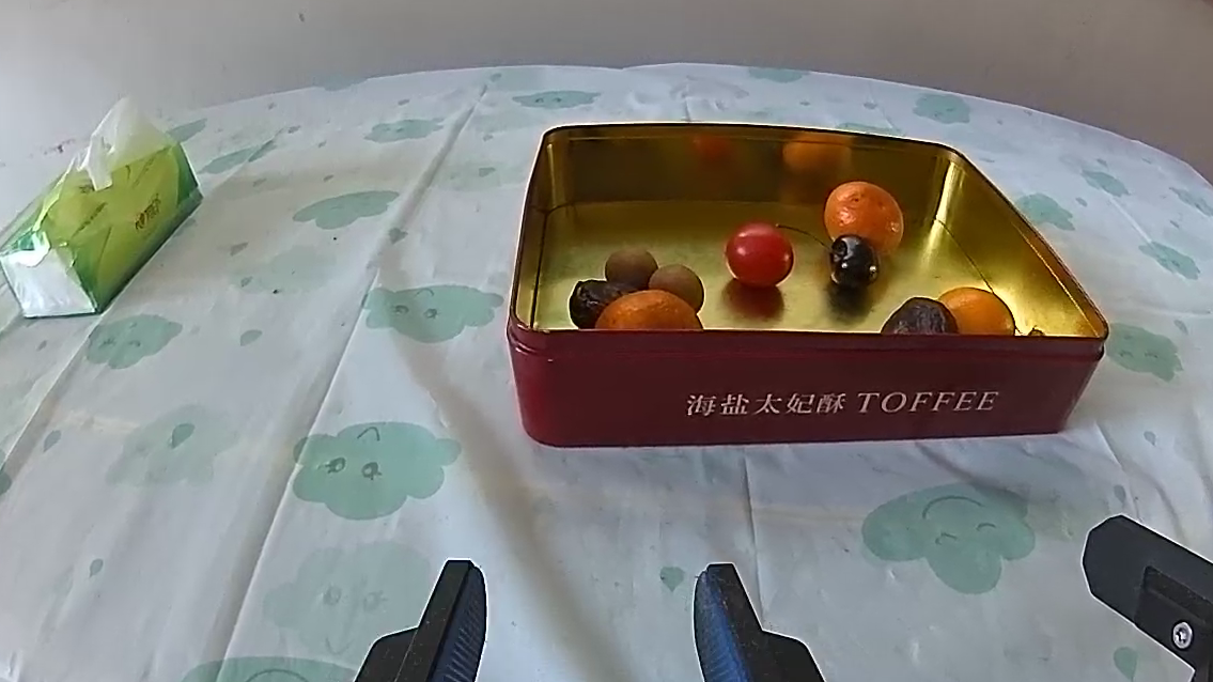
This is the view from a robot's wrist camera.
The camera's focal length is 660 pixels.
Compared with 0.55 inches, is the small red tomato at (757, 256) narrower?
no

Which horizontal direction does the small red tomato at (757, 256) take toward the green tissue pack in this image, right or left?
left

